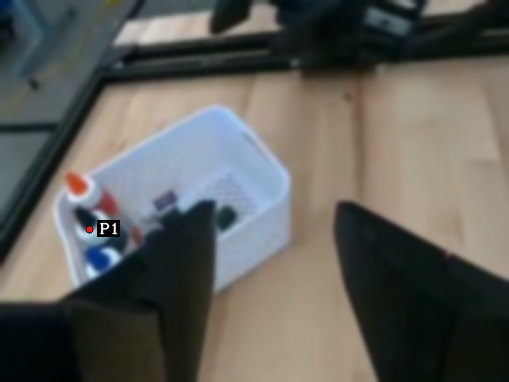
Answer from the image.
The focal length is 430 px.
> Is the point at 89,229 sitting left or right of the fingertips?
Left
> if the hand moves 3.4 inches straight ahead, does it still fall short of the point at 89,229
Yes
